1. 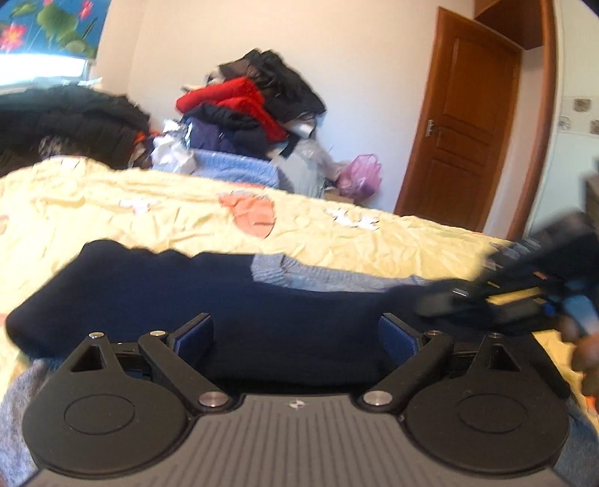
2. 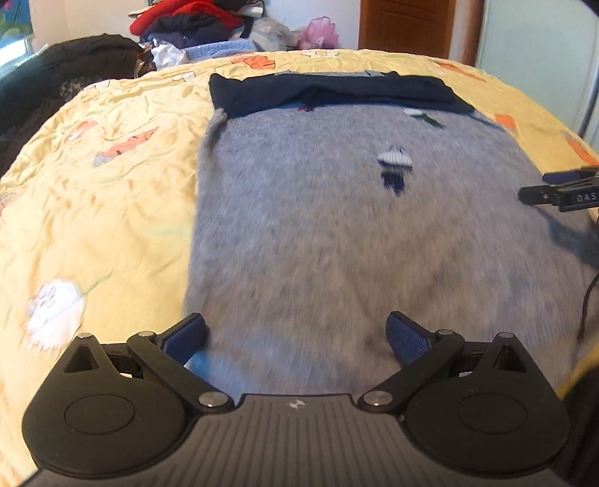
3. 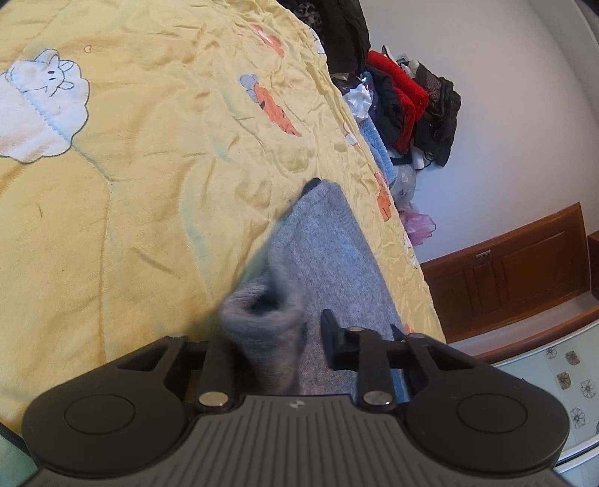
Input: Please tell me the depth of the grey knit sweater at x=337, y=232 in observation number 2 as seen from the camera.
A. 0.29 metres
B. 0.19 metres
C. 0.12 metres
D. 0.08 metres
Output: B. 0.19 metres
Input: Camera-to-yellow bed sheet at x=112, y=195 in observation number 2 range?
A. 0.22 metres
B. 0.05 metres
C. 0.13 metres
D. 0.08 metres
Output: A. 0.22 metres
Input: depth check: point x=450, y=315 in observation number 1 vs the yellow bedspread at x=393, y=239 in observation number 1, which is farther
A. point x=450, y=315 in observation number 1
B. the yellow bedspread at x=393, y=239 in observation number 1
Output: B. the yellow bedspread at x=393, y=239 in observation number 1
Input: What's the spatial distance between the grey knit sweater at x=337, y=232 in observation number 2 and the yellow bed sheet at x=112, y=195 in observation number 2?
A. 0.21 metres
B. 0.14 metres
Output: A. 0.21 metres
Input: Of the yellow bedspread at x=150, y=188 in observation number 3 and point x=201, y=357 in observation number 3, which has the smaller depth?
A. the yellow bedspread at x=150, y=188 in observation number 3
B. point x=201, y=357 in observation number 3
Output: B. point x=201, y=357 in observation number 3
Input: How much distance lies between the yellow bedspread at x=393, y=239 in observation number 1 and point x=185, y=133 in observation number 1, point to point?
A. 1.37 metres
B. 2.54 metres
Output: A. 1.37 metres
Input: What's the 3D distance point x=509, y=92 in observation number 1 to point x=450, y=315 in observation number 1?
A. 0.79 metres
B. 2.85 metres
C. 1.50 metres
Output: B. 2.85 metres
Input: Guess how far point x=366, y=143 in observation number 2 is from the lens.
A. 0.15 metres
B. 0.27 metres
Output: B. 0.27 metres
